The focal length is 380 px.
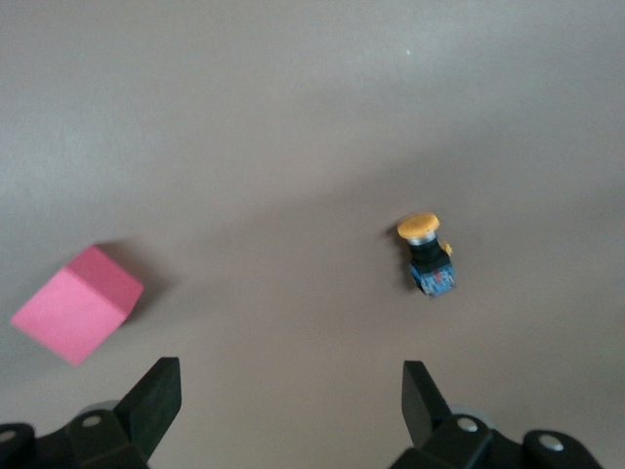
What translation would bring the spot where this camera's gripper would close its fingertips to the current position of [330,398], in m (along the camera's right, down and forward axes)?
(0.027, 0.117, 0.260)

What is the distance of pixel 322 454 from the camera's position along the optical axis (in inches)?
17.58

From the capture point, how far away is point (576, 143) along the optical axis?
38.8 centimetres

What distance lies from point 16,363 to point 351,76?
40.3 centimetres

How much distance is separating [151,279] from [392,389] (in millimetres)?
290

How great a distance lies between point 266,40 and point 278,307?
9.54 inches

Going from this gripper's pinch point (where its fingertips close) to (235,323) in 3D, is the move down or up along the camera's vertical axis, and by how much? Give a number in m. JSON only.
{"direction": "down", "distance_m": 0.023}

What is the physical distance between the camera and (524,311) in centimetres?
43.9

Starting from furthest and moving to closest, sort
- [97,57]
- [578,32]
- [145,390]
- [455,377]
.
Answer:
[455,377] → [578,32] → [97,57] → [145,390]

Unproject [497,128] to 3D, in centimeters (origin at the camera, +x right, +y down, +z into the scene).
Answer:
(17.8, -10.8, 36.7)

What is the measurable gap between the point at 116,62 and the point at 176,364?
10.16 inches

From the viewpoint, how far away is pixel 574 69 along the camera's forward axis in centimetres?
36.5

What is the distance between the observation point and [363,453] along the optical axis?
18.00 inches

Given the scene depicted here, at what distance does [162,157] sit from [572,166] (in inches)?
16.04

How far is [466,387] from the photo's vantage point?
0.456 metres

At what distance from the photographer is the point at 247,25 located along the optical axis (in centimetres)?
30.3

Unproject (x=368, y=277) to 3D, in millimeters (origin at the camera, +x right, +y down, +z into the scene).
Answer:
(55, 40, 390)

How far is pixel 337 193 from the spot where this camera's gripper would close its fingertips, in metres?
0.222

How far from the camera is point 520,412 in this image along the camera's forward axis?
485mm

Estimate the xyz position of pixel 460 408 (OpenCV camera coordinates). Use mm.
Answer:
(179, 210, 463)

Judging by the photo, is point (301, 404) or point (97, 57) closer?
point (97, 57)

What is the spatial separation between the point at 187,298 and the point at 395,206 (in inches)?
8.68

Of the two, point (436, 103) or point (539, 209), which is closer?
point (436, 103)

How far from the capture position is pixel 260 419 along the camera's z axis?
1.366 ft

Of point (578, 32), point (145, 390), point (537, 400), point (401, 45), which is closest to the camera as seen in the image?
point (145, 390)

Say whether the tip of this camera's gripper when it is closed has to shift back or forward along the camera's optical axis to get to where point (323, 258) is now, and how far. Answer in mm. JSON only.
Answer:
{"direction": "forward", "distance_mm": 210}

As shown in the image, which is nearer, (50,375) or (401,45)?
(401,45)
